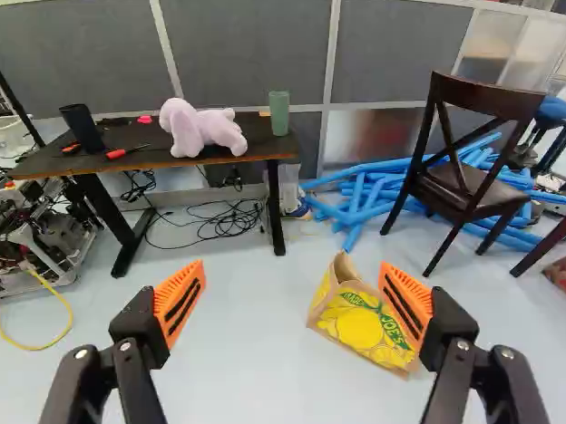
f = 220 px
1. Find the bag. Give the pixel, then the depth in cm.
x=361, y=322, 82.9 centimetres
2. Between the spot at pixel x=440, y=354 and the spot at pixel x=126, y=140, which is further from where the shot was taken?
spot at pixel x=126, y=140
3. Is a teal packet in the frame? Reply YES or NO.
NO.
